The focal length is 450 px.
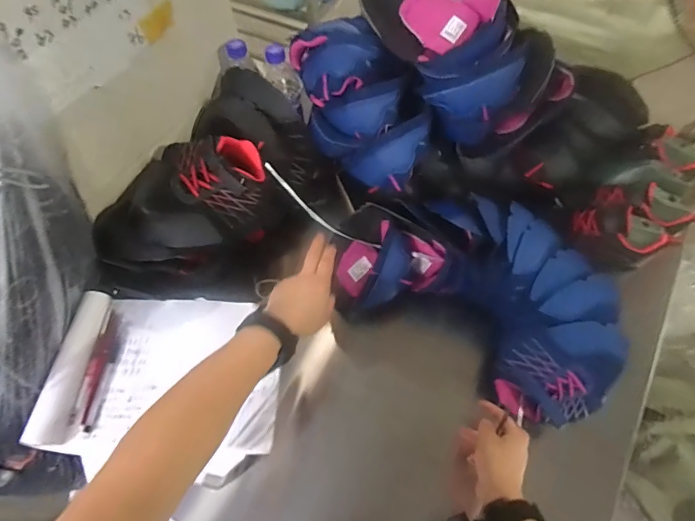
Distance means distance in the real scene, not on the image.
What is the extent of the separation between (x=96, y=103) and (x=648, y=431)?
4.615 feet

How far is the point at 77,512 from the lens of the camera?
0.311 metres

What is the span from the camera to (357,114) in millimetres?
672

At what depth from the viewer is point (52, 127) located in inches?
20.97

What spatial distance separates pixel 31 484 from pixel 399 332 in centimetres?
63.6

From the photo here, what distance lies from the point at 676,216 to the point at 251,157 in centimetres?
67.0

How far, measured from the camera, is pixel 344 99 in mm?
665

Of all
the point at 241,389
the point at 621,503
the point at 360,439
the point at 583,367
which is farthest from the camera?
the point at 621,503

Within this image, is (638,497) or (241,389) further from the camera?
(638,497)

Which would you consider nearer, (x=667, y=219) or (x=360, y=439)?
(x=667, y=219)

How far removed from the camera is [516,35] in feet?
2.209

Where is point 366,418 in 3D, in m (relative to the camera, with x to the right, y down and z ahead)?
(0.040, 0.333, 0.942)

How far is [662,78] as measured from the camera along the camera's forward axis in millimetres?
1143

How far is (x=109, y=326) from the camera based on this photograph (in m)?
0.599

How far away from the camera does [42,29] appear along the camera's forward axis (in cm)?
48.5

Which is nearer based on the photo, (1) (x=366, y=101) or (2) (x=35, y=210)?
(2) (x=35, y=210)

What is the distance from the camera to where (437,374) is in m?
0.888

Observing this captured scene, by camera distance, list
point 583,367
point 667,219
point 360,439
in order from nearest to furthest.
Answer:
point 583,367 < point 667,219 < point 360,439

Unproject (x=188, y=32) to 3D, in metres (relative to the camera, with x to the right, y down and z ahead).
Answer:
(-0.231, -0.331, 0.649)

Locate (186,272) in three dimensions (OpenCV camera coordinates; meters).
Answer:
(-0.222, 0.016, 0.616)

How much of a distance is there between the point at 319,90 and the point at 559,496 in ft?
2.150

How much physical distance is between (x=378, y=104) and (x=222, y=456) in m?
0.520

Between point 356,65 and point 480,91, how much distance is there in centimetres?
18.6
